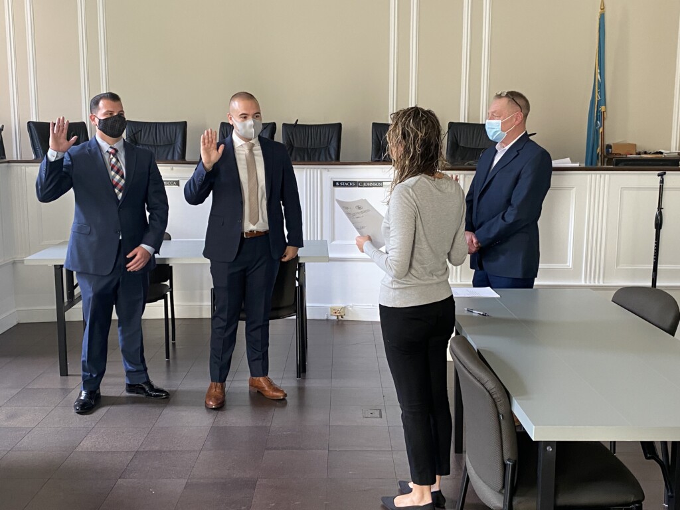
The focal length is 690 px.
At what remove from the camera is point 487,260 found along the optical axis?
12.3 feet

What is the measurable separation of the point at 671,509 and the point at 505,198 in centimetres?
184

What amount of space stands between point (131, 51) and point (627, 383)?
6708 millimetres

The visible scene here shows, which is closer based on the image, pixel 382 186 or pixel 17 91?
pixel 382 186

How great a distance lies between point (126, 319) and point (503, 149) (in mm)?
2328

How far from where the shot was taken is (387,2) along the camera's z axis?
7.42 metres

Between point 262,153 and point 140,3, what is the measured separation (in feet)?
14.9

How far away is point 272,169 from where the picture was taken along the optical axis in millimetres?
3803

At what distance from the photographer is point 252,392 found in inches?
162

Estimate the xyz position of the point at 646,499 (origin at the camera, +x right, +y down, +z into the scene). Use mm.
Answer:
(1266, 1008, 2842)

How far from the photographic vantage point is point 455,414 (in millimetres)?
3271

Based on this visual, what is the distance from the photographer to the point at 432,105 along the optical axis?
7613 mm

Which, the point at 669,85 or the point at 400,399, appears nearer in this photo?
the point at 400,399

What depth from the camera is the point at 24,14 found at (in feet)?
23.6

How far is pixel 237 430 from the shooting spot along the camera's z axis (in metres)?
3.59

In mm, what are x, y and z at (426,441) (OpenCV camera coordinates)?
(327, 704, 2600)

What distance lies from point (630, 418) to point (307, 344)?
345 centimetres

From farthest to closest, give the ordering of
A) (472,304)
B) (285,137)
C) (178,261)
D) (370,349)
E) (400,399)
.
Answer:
(285,137), (370,349), (178,261), (472,304), (400,399)

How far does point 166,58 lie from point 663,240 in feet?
17.5

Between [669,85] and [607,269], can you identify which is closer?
[607,269]

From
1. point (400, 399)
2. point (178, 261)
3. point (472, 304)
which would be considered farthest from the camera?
point (178, 261)

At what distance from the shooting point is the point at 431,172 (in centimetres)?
246

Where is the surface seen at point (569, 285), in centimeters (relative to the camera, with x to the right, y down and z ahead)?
(184, 24, 550)
